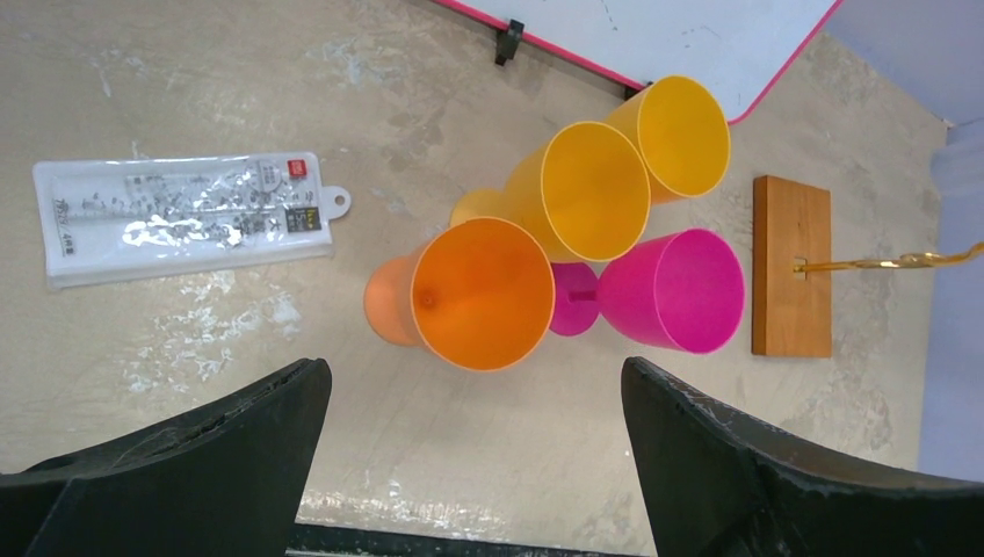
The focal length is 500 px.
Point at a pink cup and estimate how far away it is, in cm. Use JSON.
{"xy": [688, 295], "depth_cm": 38.6}
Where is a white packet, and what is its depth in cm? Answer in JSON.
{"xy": [158, 217], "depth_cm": 34.2}
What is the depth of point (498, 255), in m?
0.309
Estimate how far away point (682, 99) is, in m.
0.354
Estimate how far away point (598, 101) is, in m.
0.510
